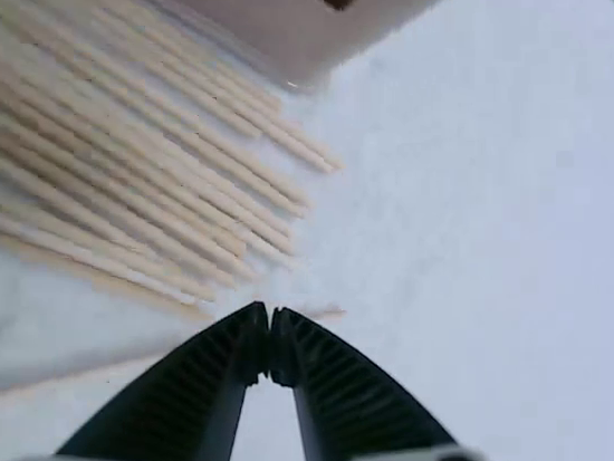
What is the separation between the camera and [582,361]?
0.386 meters

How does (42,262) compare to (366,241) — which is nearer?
(42,262)

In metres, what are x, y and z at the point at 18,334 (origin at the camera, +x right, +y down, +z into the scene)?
(-0.107, 0.038, 0.184)

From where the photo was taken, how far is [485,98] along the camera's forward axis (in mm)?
359

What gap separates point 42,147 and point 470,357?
10.46 inches

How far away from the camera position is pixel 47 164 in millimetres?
193

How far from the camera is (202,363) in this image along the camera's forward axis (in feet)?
0.352

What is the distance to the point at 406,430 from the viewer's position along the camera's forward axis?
0.287ft

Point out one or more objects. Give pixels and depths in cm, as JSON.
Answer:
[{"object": "wooden chopsticks", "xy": [122, 162], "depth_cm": 20.9}]

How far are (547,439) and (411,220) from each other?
183 mm

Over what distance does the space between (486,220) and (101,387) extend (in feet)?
0.849

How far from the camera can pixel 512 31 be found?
15.04 inches

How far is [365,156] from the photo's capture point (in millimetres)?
293

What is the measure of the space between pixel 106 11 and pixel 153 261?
10.8 cm

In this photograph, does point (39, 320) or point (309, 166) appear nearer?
point (39, 320)

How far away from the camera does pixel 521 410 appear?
34.1 cm

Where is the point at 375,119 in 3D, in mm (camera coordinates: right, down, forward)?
(40, -65, 300)

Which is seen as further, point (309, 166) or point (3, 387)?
point (309, 166)
